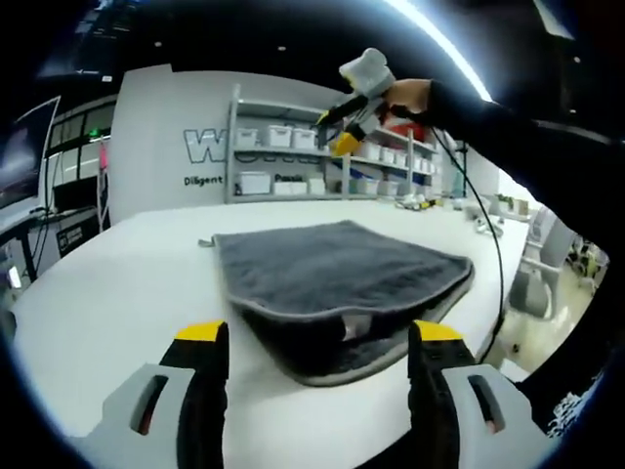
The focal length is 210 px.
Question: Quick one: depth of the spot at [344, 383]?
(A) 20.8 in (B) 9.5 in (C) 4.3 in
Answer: C

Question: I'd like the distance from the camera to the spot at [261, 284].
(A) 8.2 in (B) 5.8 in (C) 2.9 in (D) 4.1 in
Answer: A

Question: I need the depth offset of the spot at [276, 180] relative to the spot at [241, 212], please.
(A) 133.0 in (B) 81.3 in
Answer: B

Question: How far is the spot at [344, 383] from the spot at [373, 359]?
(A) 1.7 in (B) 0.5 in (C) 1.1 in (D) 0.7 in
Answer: C

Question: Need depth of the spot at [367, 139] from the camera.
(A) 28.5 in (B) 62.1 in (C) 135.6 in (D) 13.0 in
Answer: C

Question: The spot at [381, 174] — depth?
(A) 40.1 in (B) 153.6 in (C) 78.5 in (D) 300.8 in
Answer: B

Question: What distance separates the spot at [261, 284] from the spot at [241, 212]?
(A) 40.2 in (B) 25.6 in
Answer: B

